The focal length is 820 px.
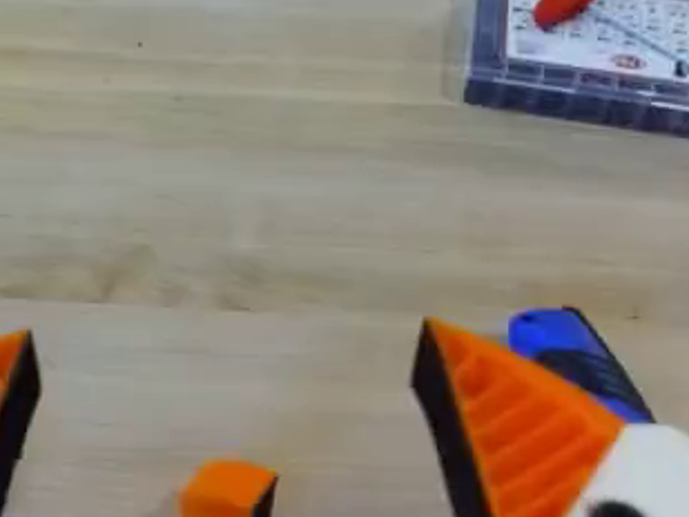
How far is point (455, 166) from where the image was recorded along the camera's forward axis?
0.57 m

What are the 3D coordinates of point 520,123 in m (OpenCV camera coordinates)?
(0.119, -0.093, 0.598)

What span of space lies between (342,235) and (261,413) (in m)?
0.14

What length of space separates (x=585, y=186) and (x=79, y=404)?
355 mm

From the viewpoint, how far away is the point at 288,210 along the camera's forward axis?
1.727 ft

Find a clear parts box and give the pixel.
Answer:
(618, 41)

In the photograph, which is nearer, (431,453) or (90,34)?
(431,453)

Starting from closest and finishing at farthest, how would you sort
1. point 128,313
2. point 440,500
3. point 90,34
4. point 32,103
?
point 440,500 → point 128,313 → point 32,103 → point 90,34

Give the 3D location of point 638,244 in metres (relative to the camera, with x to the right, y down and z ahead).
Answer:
(0.180, -0.008, 0.546)

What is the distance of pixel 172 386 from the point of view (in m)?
0.44

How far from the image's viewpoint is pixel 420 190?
54.9 cm

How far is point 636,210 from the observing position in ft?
1.85

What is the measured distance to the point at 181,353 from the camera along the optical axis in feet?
1.49

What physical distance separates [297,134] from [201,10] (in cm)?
15.1

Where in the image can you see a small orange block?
(228, 509)

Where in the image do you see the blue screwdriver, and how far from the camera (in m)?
(571, 353), 0.446 m

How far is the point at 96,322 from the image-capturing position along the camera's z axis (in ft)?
1.50

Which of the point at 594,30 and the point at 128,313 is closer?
the point at 128,313

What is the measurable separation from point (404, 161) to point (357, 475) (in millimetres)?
228

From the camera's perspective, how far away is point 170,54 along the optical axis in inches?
23.69
